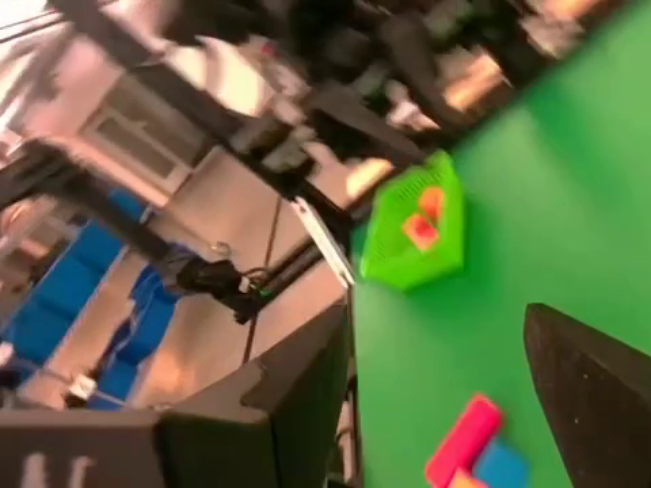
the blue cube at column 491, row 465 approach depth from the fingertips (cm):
13.8
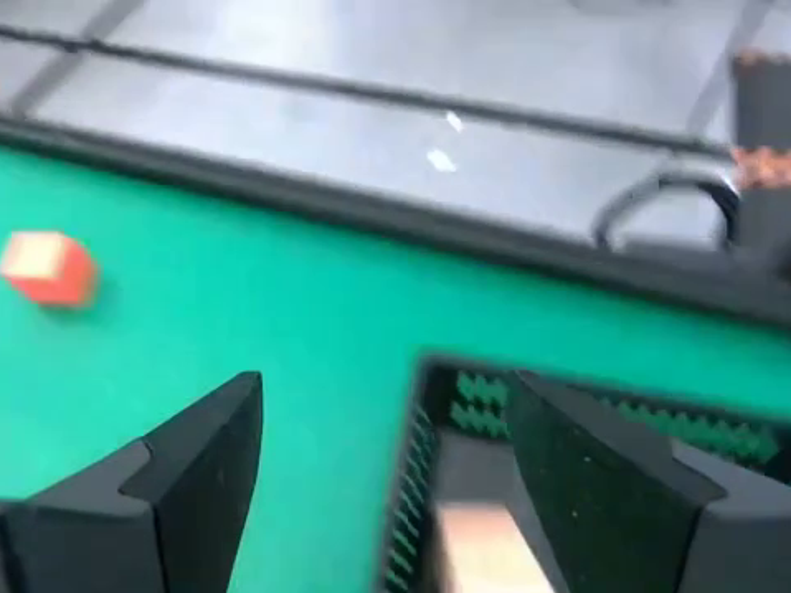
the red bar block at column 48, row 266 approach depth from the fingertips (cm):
18.2
